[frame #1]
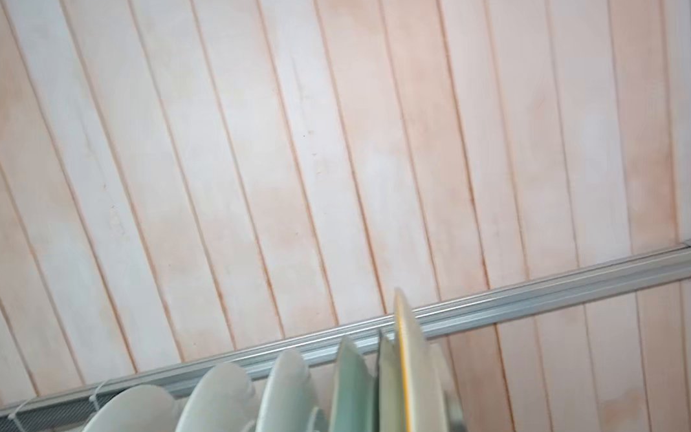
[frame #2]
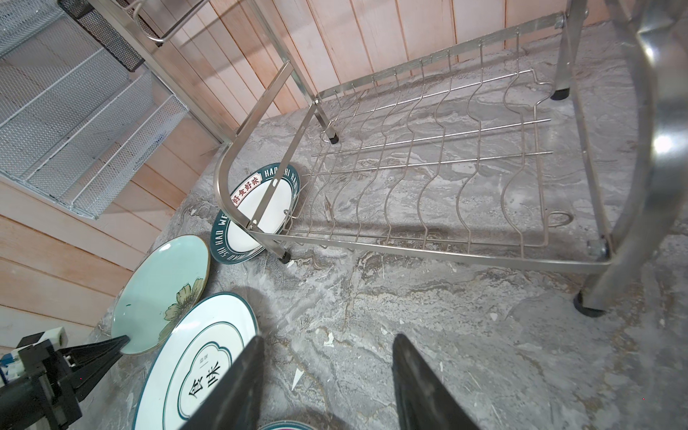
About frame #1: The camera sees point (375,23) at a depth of fifty-two centimetres.
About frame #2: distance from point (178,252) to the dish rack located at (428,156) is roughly forty-nine centimetres
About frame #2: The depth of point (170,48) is sixty-five centimetres.
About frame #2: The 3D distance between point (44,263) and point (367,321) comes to seventy-one centimetres.
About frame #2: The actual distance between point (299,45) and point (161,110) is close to thirty-nine centimetres.
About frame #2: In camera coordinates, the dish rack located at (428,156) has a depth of thirty-three centimetres.
